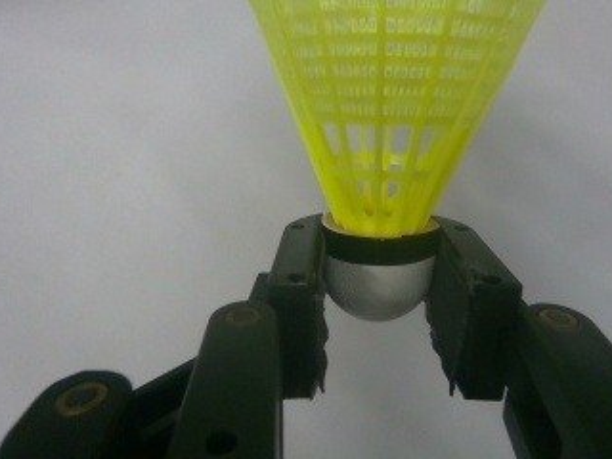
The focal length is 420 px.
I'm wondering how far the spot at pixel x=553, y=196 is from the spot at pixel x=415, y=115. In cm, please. 14.6 centimeters
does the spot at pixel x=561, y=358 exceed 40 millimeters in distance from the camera Yep
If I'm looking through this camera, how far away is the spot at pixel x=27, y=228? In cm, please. 20.1 centimeters
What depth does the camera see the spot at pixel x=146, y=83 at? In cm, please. 19.7 centimeters
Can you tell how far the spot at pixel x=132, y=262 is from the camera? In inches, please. 7.7 inches
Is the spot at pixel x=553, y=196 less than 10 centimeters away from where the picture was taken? Nope
